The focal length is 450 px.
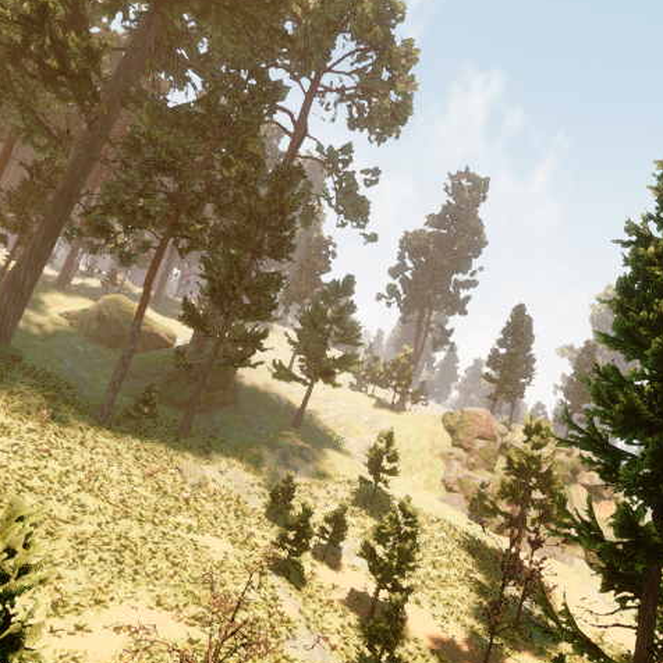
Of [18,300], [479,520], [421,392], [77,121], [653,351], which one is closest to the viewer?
[653,351]

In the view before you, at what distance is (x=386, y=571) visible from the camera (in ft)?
68.4

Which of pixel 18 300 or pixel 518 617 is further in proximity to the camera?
pixel 18 300

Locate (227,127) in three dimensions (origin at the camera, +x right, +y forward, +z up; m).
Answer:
(-8.57, 39.30, 17.14)

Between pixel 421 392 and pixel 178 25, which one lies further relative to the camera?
pixel 421 392

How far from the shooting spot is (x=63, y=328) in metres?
43.5

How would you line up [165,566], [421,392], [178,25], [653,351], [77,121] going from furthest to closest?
1. [421,392]
2. [77,121]
3. [178,25]
4. [165,566]
5. [653,351]

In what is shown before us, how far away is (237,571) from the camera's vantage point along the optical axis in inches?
793

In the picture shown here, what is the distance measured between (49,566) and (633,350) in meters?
22.6

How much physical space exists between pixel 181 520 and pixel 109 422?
12.3m

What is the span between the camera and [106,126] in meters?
35.7

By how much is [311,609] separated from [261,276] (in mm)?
23558

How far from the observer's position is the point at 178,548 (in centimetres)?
2015

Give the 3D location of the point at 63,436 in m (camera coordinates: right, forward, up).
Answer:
(-14.20, 24.91, -5.70)

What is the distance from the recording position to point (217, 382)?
4253 centimetres

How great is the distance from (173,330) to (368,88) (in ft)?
114

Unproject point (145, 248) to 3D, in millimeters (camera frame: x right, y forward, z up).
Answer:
(-12361, 31453, 5483)

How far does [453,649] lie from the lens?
21.5 metres

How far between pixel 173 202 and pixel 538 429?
109 ft

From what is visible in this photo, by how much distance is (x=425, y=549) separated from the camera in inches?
1208

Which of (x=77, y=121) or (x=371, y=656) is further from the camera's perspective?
(x=77, y=121)

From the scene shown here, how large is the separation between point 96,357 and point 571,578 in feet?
149

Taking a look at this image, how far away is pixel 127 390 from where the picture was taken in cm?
3891
